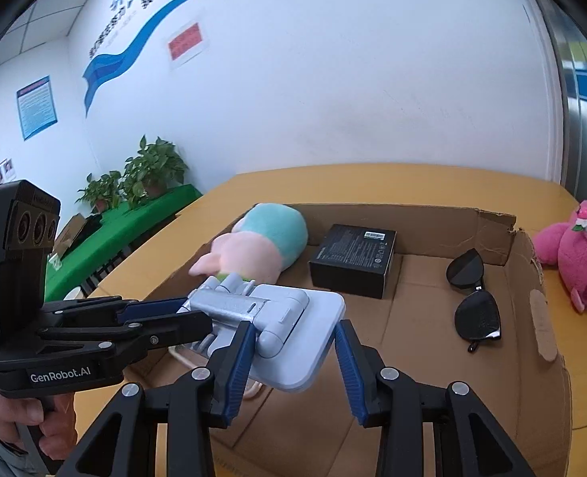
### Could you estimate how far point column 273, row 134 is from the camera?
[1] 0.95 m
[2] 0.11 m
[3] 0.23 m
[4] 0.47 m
1

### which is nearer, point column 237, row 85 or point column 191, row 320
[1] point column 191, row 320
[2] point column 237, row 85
1

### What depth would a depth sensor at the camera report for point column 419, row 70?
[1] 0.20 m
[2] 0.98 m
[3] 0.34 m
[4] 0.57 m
4

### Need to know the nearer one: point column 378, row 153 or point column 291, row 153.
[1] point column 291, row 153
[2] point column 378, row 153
2

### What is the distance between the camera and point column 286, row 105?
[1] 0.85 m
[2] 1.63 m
1

